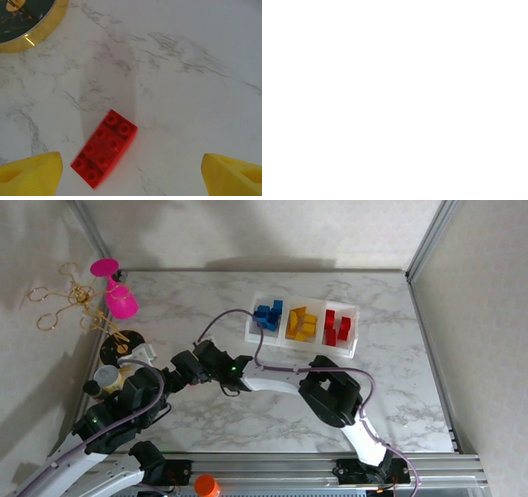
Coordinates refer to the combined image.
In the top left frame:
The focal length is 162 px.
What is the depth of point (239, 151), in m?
0.133
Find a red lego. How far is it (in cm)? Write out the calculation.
Pixel: (104, 148)
Edge pixels: (83, 179), (126, 119)
Span in the image = sqrt((126 - 83)**2 + (179 - 119)**2) = 74 px
Real span ~ 6.2 cm
Distance = focal length * real span / span in the image = 162 * 6.2 / 74 = 13.6 cm
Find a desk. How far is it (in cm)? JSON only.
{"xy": [184, 81], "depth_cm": 16.4}
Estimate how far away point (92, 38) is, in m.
0.212
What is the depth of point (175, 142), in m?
0.147
